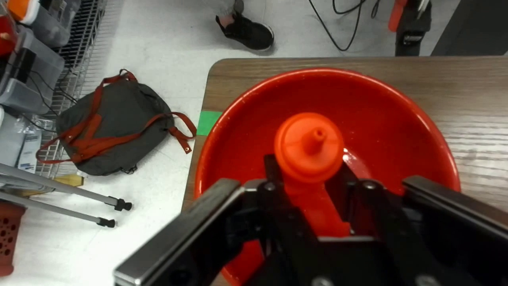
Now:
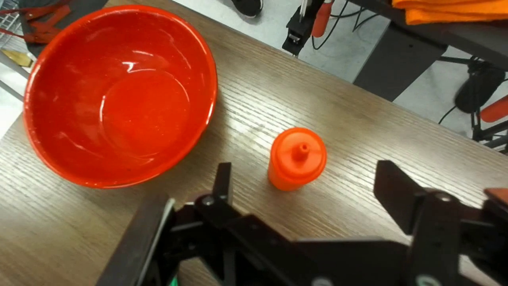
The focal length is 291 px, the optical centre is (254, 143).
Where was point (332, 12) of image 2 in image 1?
[338, 10]
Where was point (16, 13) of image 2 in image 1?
[57, 140]
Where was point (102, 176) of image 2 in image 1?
out of view
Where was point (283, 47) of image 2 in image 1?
[399, 54]
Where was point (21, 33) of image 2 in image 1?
[67, 157]
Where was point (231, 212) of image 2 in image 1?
on the gripper
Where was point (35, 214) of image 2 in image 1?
out of view
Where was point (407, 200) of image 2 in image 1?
on the gripper
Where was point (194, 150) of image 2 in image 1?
hidden
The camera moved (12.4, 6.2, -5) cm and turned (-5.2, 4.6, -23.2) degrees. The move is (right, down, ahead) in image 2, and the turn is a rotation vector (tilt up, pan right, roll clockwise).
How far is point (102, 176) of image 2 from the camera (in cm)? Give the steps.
In image 1: out of view, so can't triangulate
Depth ≈ 24.5 cm
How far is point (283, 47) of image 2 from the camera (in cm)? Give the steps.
In image 1: (399, 54)
Lens distortion: small
Corrected for the turn = (399, 54) rotated by (5.2, -4.6, 23.2) degrees = (402, 89)
Parallax in x = 402 - 283 = 119 px
Pixels from centre = 402 - 254 = 148 px
Depth = (focal length * move right - pixels from centre * move ahead) / parallax = (291 * 12.4 - 148 * (-5)) / 119 = (3608.4 - (-740)) / 119 = 4348.4 / 119 = 36.5 cm
